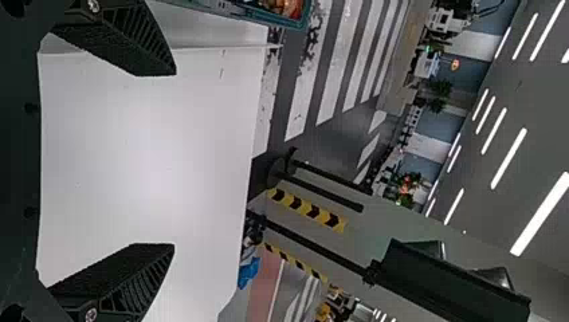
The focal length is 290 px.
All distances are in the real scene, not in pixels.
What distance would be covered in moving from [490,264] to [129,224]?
2.912m

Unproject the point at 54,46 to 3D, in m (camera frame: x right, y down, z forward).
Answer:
(-0.228, -0.112, 0.285)

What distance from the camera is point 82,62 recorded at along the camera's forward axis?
0.325 m

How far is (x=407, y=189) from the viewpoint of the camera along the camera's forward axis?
1073.7cm

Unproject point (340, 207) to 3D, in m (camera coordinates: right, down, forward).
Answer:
(0.542, 0.466, 2.843)

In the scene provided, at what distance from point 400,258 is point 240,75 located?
1.534m

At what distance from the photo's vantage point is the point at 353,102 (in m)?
4.520

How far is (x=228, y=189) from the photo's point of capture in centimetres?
70.8

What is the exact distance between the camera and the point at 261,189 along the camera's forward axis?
2711 mm

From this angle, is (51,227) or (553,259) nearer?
(51,227)

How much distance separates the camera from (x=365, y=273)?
1688mm

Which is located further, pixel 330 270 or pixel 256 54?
pixel 330 270

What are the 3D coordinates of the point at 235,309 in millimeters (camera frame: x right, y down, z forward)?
(-547, 1671, 3226)

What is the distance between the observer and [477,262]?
2.451 m

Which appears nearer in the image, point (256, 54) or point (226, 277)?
point (256, 54)

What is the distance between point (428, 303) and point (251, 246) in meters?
1.686

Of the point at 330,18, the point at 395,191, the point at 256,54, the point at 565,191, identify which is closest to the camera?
the point at 256,54

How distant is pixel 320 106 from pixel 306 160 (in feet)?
2.245

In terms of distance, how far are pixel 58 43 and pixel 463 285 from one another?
191.3cm

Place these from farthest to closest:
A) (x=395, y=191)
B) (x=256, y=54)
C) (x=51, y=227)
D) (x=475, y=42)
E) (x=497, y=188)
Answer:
(x=475, y=42)
(x=395, y=191)
(x=497, y=188)
(x=256, y=54)
(x=51, y=227)

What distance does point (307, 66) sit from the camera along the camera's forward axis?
2.618 metres

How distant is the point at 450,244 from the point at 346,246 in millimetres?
931

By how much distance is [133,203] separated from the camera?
464 mm
